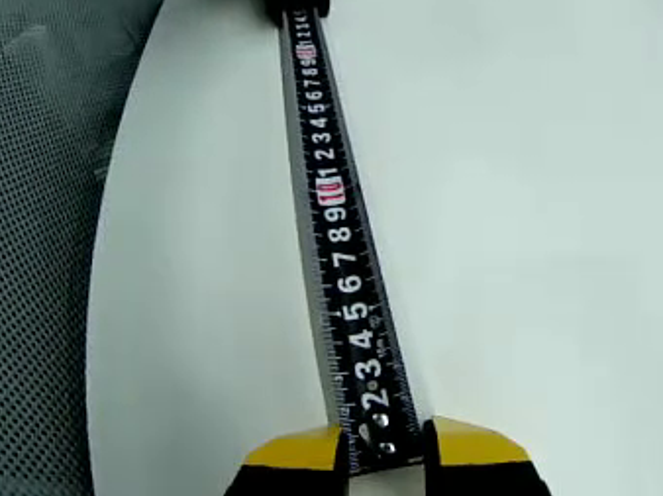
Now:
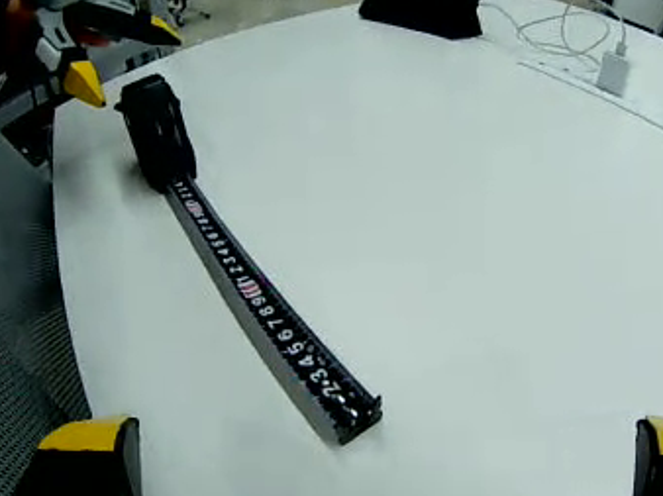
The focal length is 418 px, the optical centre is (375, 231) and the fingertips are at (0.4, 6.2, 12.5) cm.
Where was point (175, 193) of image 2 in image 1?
[290, 28]
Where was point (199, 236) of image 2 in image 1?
[293, 92]
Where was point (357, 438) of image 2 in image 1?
[378, 469]
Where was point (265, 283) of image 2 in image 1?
[354, 188]
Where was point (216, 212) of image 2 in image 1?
[331, 67]
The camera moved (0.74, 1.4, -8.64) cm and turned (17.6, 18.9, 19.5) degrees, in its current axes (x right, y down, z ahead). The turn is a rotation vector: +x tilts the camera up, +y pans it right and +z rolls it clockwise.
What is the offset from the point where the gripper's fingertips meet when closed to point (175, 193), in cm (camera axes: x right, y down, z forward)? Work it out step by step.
Match in image 1: (290, 28)
Lens distortion: too large to triangulate
Depth by eye ≈ 30.4 cm
Right of the camera ≈ -15.9 cm
Down from the camera ≈ -3.0 cm
Offset = (right, down, depth) - fingertips = (-15.9, -3.0, 30.4) - (0.4, 6.2, 12.5) = (-16.3, -9.2, 17.9) cm
Would the fingertips close on that exact spot? no
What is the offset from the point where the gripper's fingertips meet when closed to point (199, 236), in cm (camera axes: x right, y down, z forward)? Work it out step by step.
Match in image 1: (293, 92)
Lens distortion: too large to triangulate
Depth by eye ≈ 26.8 cm
Right of the camera ≈ -12.1 cm
Down from the camera ≈ 0.3 cm
Offset = (right, down, depth) - fingertips = (-12.1, 0.3, 26.8) - (0.4, 6.2, 12.5) = (-12.5, -5.9, 14.3) cm
Would the fingertips close on that exact spot? no
